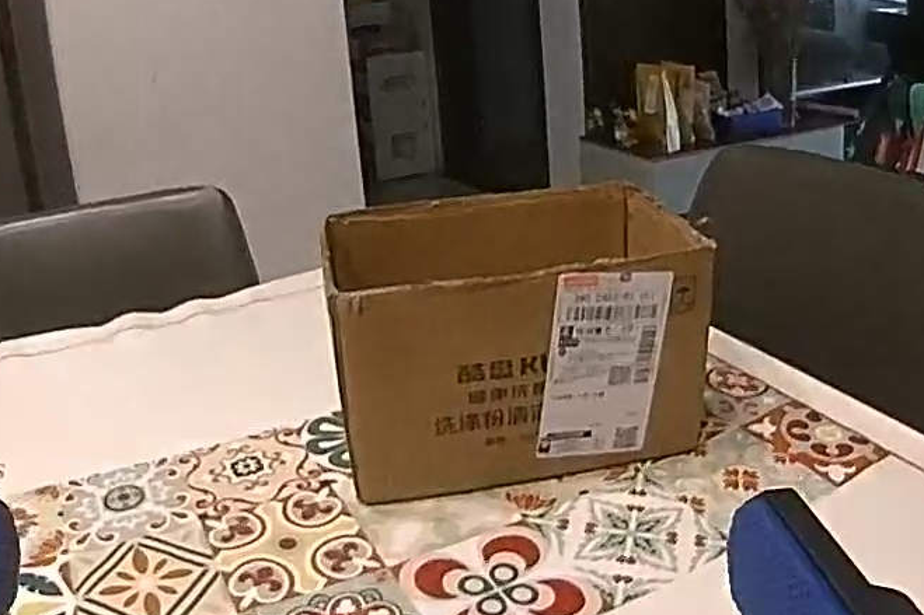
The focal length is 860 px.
Horizontal direction for moving the patterned tile runner at [160, 603] to the open cardboard box at [518, 343]? (left/right)
1. right 2. left
=> 1
Is the open cardboard box at [518, 343] narrow enough to go between the gripper's fingers at their full opening of 20 inches?
1. Yes 2. No
=> 1
Picture-wise, is the patterned tile runner at [160, 603] up or down from the open cardboard box at [518, 343]?
1. up 2. down
=> 2
